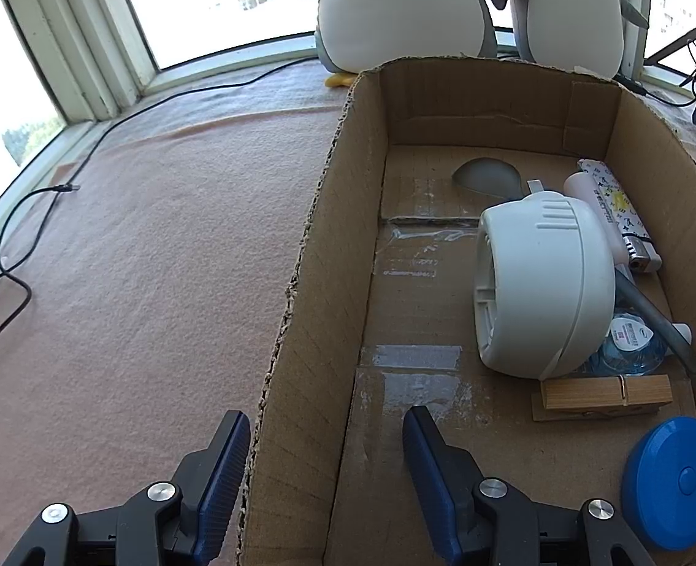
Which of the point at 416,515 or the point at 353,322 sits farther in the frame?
the point at 353,322

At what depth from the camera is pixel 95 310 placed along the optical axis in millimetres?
195

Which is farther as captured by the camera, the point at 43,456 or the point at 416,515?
the point at 43,456

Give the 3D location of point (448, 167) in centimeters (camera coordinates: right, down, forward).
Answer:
(6.0, -7.0, 21.6)

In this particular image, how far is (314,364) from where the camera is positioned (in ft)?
0.34

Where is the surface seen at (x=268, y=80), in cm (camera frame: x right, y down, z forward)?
(-9.0, -24.2, 39.6)

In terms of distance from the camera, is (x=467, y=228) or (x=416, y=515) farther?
(x=467, y=228)

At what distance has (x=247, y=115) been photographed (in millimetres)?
317

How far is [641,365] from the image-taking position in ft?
0.36

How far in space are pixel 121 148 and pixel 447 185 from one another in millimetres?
349

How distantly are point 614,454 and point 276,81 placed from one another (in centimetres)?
44.2

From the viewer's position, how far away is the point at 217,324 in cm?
17.3

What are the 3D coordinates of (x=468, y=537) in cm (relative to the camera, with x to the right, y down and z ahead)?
(2.6, 5.2, 6.3)

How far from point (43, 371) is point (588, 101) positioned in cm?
37.7

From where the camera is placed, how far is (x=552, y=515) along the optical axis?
0.07 metres

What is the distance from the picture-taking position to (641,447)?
0.314 ft

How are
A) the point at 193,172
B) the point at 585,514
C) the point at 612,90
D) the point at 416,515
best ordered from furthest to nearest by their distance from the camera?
1. the point at 193,172
2. the point at 612,90
3. the point at 416,515
4. the point at 585,514

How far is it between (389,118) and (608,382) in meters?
0.20

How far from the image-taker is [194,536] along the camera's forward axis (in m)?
0.06

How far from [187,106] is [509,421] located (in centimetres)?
44.7

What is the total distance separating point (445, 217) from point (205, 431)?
5.92 inches

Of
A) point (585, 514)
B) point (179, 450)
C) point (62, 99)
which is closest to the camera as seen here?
point (585, 514)

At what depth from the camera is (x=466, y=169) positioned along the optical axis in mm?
198
